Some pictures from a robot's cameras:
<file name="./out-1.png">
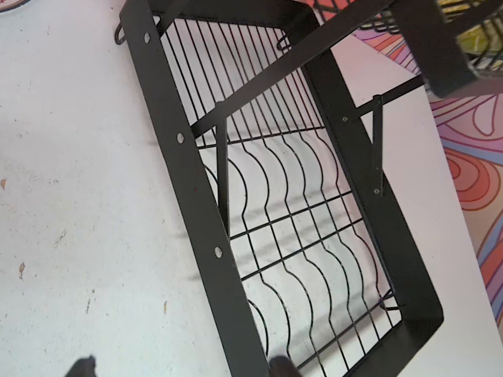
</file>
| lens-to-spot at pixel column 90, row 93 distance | 12.6 inches |
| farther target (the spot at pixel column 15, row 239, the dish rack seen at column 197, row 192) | the dish rack seen at column 197, row 192 |
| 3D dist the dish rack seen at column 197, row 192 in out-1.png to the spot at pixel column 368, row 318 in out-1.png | 11.3 inches |
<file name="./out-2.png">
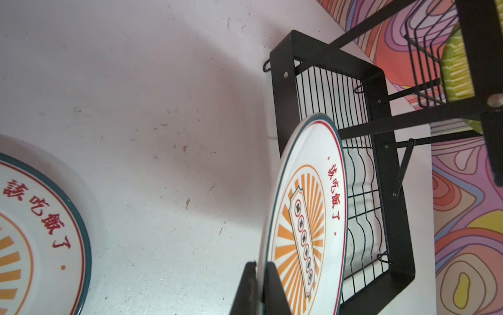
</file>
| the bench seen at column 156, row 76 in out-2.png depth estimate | 9.9 inches |
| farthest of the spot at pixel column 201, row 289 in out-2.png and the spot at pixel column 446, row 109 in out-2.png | the spot at pixel column 201, row 289 in out-2.png |
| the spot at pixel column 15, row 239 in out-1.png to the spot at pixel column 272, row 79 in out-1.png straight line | 8.4 inches |
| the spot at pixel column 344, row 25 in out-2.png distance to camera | 20.6 inches |
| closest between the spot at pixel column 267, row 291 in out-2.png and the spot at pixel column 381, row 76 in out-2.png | the spot at pixel column 267, row 291 in out-2.png |
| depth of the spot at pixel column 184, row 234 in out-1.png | 13.6 inches |
